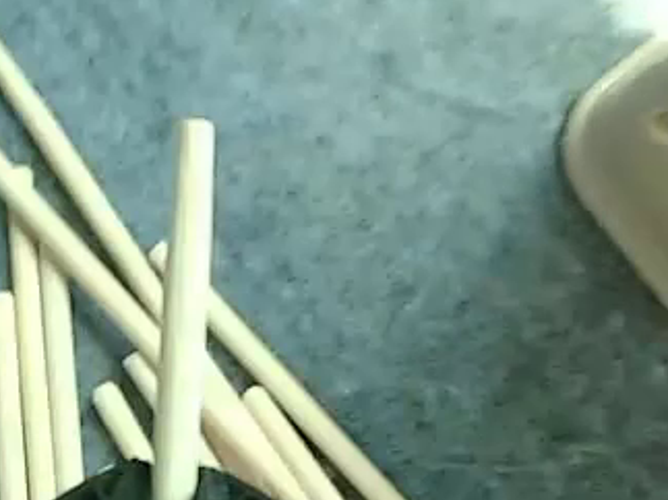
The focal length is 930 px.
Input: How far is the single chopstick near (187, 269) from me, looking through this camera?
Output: 13.8 centimetres
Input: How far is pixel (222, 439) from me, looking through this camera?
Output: 18.9 centimetres
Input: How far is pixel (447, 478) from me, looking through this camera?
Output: 20.2 centimetres
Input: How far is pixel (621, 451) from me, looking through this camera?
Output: 21.1 centimetres
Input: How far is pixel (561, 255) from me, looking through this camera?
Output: 21.5 centimetres
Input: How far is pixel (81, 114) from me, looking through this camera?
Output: 19.8 centimetres
